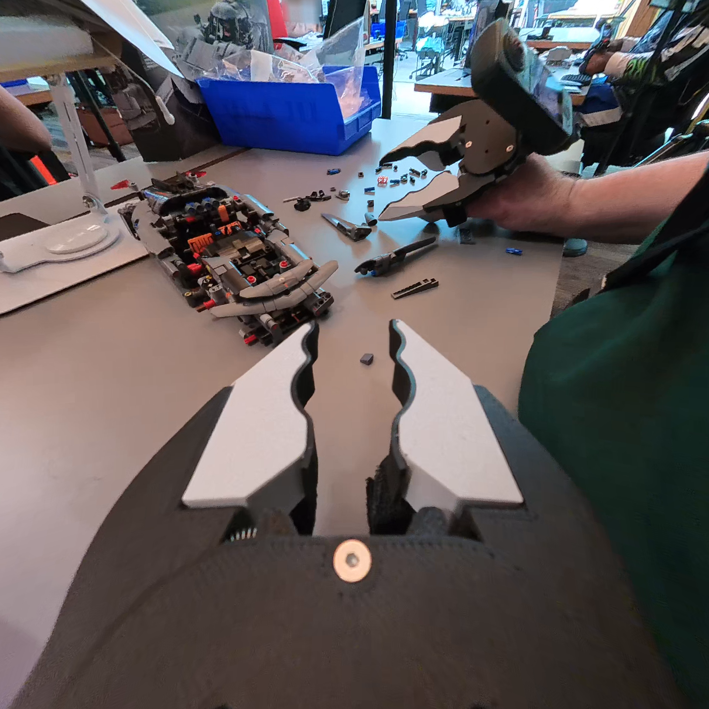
Input: In this picture, how far from the camera is the spot at column 692, row 379?
Output: 127 mm.
Input: the depth at the part-built lego car at pixel column 230, row 249?
Output: 263 mm.
Input: Which one's nearer, the spot at column 453, row 183 or the tabletop at pixel column 96, row 383?
Output: The tabletop at pixel column 96, row 383.
Input: Find the depth of the spot at column 198, row 362.
Output: 236 mm.
Input: In three-dimensional space, how far apart are the tabletop at pixel column 96, row 383 and the part-built lego car at pixel column 230, row 249?
Output: 148 mm.
Input: Compare the spot at column 689, row 662 with the spot at column 36, row 462: which one is closer to the camera?
Output: The spot at column 689, row 662.
